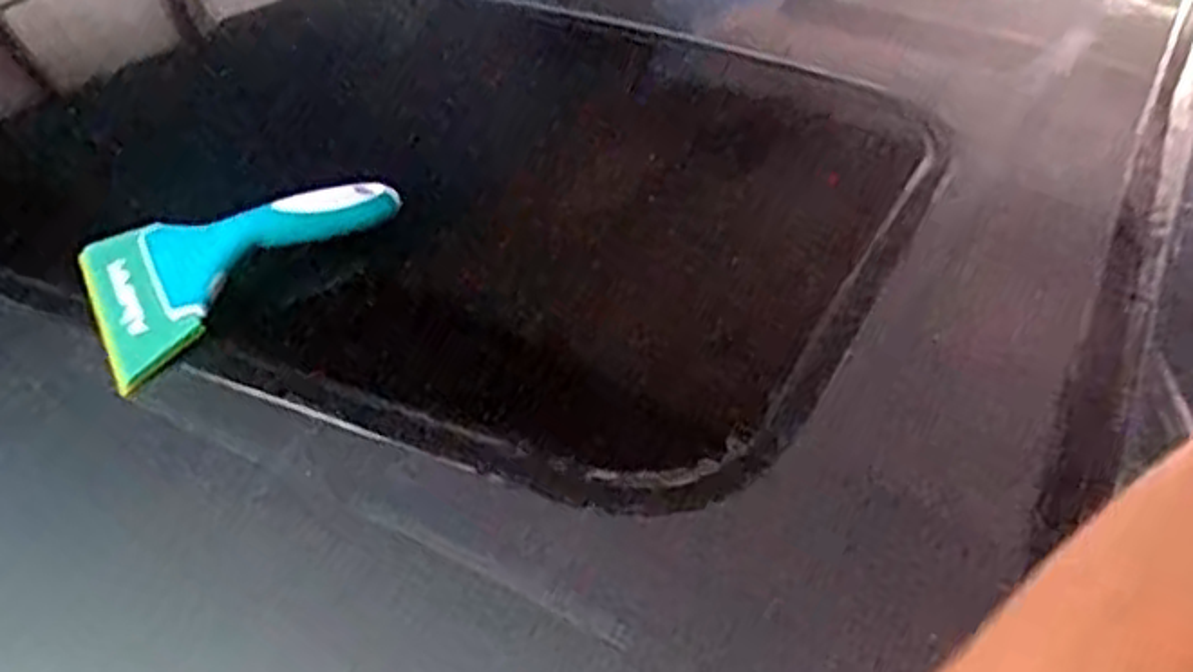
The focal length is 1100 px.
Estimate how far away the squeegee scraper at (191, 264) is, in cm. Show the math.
Endpoints: (113, 380), (397, 190)
Real size ≈ 18.8 cm
Size in pixels = √((397 − 113)² + (380 − 190)²) = 342 px
Distance = focal length × real size ÷ size in pixels = 1100 × 18.8 ÷ 342 = 60.5 cm
